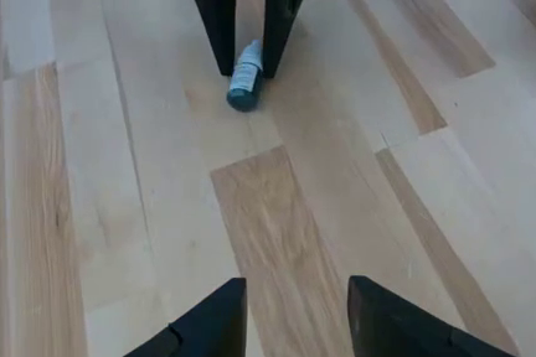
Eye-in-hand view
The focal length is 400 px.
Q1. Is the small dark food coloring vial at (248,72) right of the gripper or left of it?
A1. Left.

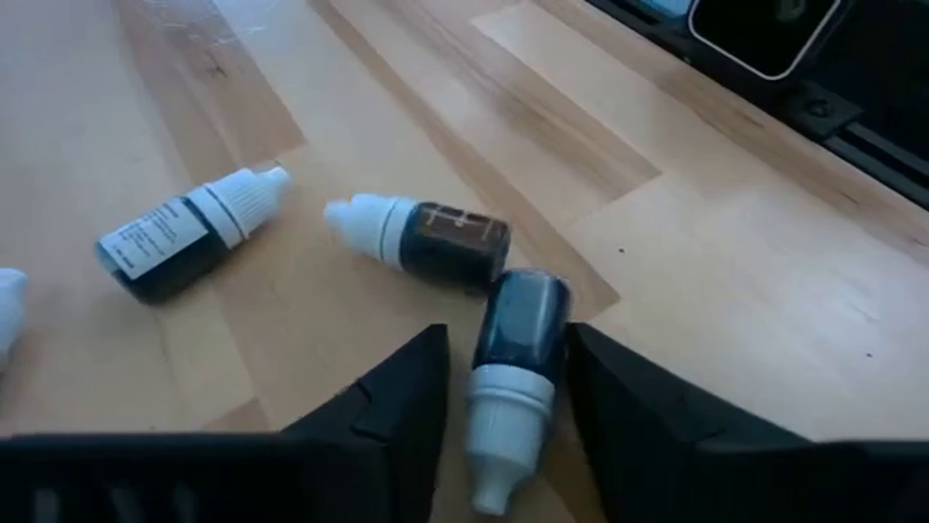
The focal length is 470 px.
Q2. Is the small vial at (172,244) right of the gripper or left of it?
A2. Left.

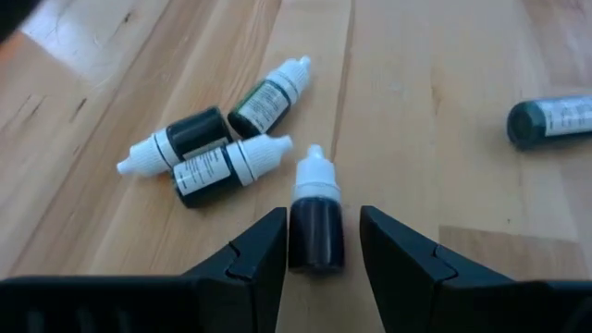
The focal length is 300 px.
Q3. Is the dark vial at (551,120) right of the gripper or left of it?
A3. Right.

